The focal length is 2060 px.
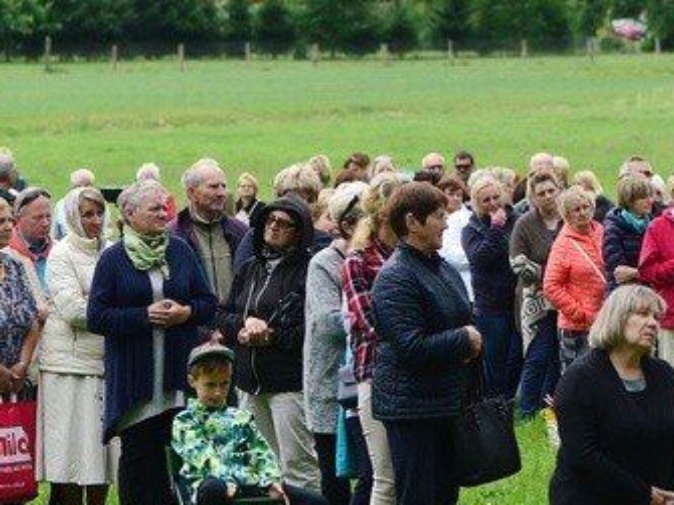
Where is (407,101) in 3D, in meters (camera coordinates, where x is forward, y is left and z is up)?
(64.13, -2.19, 4.69)

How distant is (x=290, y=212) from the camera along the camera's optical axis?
11.3 meters

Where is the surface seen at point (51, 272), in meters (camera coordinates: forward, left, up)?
(12.51, 1.74, -0.12)

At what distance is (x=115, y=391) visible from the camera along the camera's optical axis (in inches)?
465

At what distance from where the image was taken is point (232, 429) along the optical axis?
10.5 meters

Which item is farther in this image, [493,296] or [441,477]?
[493,296]

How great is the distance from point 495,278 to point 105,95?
2007 inches

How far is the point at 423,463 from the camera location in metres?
9.93

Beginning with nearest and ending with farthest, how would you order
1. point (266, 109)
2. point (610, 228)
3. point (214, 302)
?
point (214, 302)
point (610, 228)
point (266, 109)

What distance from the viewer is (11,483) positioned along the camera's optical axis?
12480mm

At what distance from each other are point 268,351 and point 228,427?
42.5 inches

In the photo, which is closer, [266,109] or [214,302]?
[214,302]

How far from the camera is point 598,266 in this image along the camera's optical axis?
15383 mm

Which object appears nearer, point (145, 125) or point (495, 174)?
point (495, 174)

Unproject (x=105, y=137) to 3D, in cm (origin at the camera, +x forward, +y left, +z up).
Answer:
(4863, 547, 271)

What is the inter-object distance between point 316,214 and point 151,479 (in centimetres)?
233

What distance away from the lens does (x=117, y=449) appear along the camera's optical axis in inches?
502

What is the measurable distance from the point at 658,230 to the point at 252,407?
172 inches

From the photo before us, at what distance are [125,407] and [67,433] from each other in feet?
2.85

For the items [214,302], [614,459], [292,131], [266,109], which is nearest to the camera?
[614,459]

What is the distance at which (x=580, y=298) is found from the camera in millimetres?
15322

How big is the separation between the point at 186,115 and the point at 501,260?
1625 inches

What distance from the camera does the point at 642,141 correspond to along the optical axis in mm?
46879
